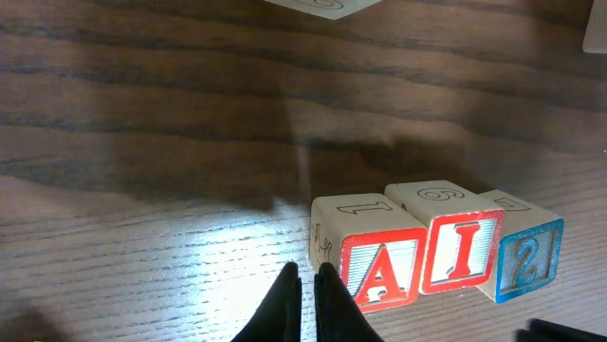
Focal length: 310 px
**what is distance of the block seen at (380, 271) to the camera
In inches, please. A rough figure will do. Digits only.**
4

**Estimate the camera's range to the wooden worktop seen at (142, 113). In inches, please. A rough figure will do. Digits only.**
4

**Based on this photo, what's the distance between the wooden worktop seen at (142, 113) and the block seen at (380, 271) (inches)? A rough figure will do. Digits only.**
3

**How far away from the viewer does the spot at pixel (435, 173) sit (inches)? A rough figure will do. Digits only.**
5

